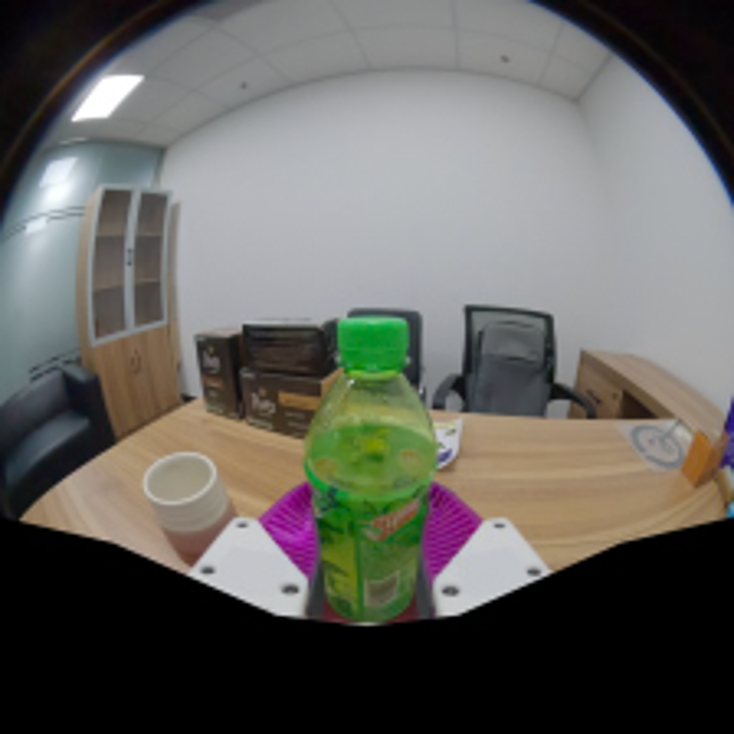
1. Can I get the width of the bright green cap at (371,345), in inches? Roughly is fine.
1 in
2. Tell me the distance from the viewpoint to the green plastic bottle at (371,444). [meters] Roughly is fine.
0.09 m
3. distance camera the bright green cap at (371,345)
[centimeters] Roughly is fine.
9 cm
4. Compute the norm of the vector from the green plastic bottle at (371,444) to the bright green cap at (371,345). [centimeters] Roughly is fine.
3 cm
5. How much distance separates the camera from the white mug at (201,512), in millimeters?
177 mm
